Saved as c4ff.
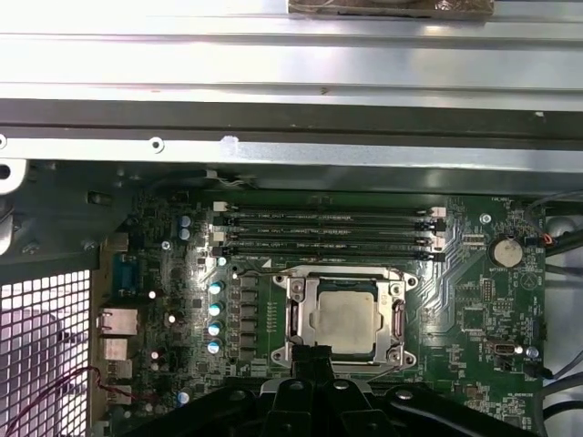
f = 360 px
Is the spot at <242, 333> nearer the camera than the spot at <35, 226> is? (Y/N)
N.
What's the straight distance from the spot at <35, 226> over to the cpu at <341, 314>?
18.5 cm.
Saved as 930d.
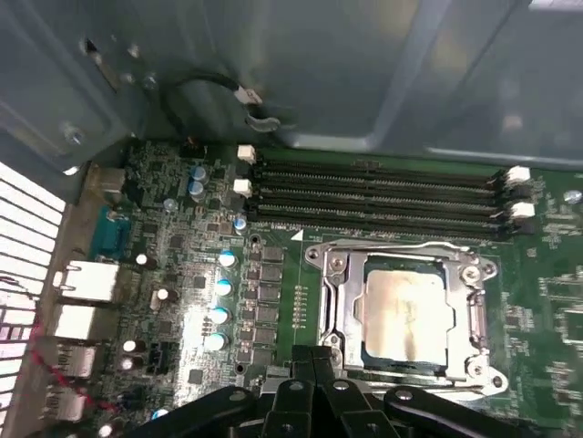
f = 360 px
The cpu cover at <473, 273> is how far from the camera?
18.6 cm.
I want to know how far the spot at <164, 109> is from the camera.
17.3 cm.
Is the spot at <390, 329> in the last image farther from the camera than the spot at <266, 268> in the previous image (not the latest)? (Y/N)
N.
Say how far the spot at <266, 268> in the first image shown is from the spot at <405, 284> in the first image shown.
9.9 cm.
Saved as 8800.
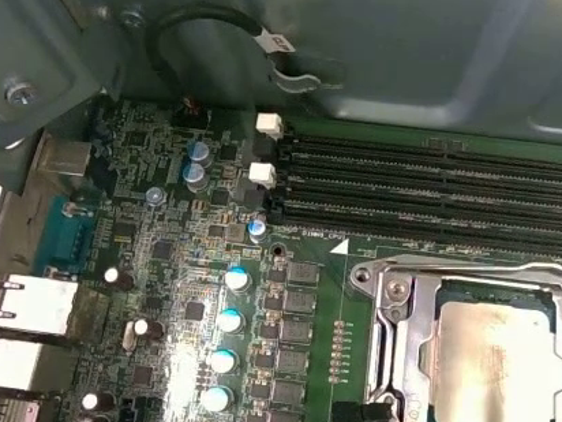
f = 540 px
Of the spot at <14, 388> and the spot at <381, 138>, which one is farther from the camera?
The spot at <381, 138>.
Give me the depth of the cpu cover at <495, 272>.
19.1 cm.
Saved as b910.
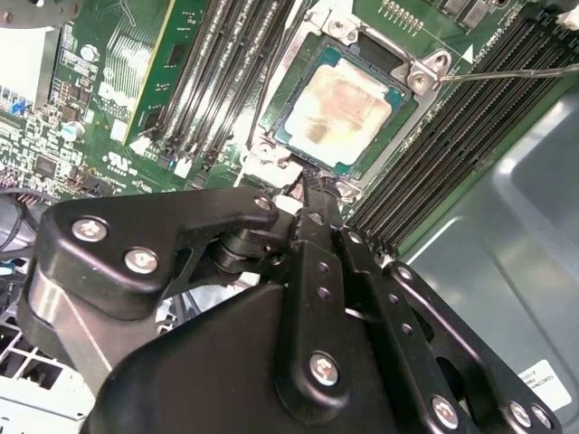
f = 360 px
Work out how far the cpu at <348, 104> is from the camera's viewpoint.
17.5 cm.
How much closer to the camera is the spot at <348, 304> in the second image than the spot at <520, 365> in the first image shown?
7.4 cm.
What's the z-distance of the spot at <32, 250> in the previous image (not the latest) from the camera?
19.2 cm.
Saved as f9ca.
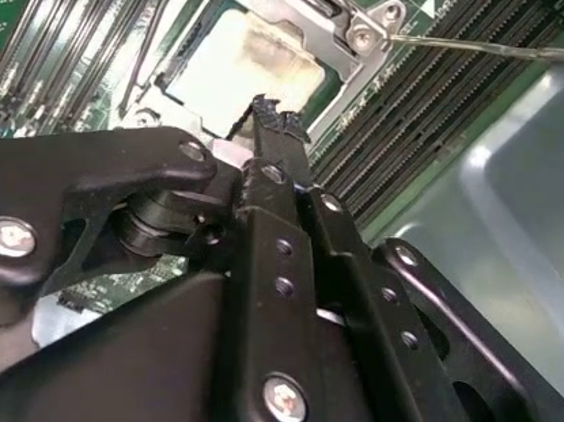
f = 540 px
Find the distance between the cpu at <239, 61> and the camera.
18.3 cm.
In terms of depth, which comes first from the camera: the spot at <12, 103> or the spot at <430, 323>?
The spot at <430, 323>.
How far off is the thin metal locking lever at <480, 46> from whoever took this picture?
19.1 cm.
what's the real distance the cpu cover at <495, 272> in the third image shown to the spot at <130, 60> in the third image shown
15.0 cm.
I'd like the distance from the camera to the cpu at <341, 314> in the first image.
24.9 cm.
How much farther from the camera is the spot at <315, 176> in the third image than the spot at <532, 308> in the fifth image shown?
3.8 cm.
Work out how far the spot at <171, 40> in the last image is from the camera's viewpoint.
18.0 cm.
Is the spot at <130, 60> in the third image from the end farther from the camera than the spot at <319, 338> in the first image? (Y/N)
N.
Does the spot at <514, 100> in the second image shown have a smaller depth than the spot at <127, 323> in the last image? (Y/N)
N.
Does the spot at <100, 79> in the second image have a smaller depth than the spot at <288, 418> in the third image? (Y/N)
Y.
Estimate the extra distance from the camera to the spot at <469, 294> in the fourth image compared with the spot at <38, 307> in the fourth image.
10.7 cm.
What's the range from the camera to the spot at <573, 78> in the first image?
27.9 cm.
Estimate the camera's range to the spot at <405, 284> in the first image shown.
25.5 cm.
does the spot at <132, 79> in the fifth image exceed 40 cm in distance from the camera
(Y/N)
N.
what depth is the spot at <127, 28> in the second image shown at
13.7 cm.
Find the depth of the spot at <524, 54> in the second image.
13.5 cm.
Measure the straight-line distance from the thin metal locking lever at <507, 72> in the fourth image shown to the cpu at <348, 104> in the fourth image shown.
7.5 cm.
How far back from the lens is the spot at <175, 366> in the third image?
19.2 cm.
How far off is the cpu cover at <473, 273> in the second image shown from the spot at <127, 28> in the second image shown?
19.4 cm.
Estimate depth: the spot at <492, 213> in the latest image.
20.1 cm.
